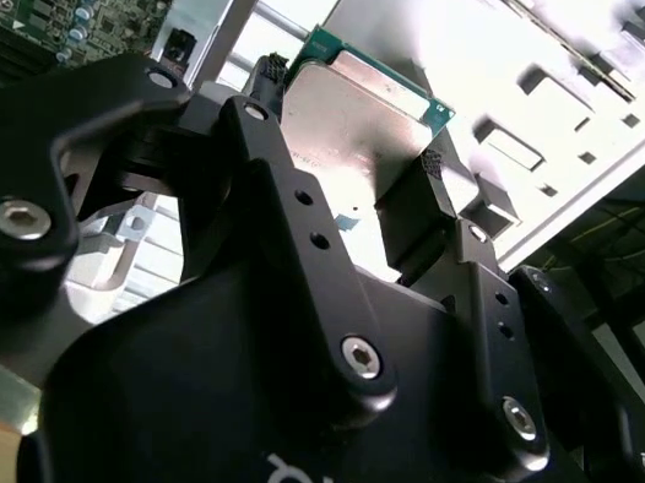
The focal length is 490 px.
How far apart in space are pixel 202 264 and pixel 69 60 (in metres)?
0.284

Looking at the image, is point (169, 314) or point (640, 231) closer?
point (169, 314)

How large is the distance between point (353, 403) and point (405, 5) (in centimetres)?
30.4

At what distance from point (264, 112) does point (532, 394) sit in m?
0.082

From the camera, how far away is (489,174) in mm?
406

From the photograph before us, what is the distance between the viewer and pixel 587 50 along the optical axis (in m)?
0.335

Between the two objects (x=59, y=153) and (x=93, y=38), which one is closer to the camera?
(x=59, y=153)

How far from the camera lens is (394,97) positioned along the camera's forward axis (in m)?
0.147

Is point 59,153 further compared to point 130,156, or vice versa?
point 130,156

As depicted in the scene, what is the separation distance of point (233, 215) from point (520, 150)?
334mm

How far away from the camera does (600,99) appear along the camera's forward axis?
0.360m

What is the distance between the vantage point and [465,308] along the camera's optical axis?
10.0 cm

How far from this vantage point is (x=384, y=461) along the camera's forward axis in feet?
0.223

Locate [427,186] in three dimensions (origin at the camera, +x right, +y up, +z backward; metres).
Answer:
(0.032, 0.017, -0.149)

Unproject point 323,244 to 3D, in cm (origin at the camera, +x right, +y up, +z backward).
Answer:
(0.0, -0.1, -8.6)

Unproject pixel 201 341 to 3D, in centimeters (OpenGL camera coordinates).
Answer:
(-1.7, -1.4, -6.7)

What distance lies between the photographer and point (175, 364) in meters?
0.063

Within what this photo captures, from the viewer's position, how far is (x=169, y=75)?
0.108 meters

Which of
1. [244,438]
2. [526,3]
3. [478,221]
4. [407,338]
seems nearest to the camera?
[244,438]

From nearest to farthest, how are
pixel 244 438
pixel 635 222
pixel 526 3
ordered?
pixel 244 438 < pixel 526 3 < pixel 635 222

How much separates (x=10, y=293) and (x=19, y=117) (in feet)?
0.104

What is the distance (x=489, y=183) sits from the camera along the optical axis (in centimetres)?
40.6
